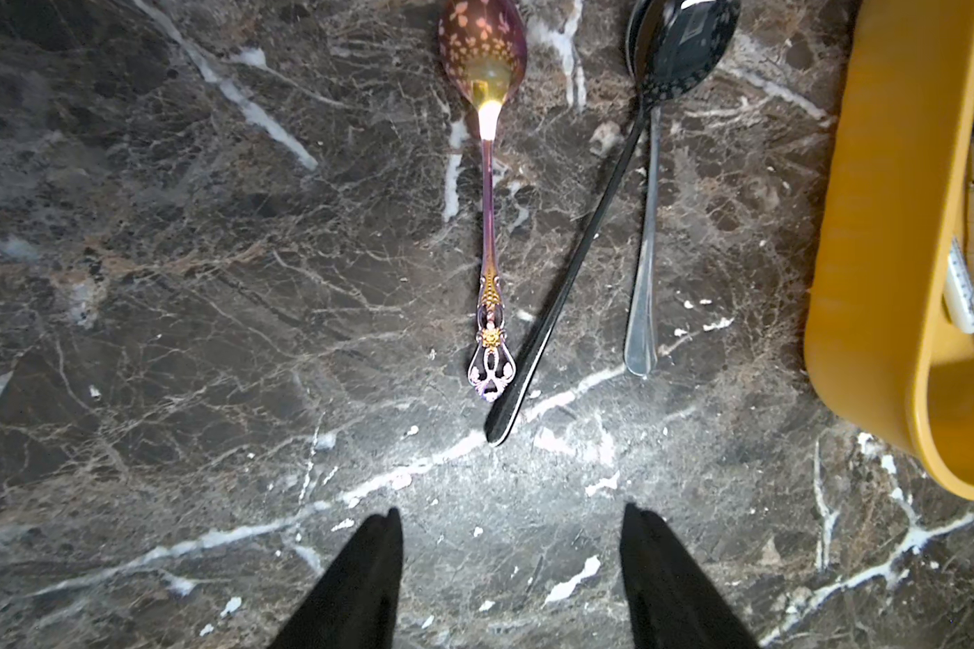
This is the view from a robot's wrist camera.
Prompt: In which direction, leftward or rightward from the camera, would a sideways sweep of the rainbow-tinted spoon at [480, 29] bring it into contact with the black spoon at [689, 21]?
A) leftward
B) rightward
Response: B

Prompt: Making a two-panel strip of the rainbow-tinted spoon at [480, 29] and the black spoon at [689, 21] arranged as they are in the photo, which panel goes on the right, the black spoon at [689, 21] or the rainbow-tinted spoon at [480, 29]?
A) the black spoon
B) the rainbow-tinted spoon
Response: A

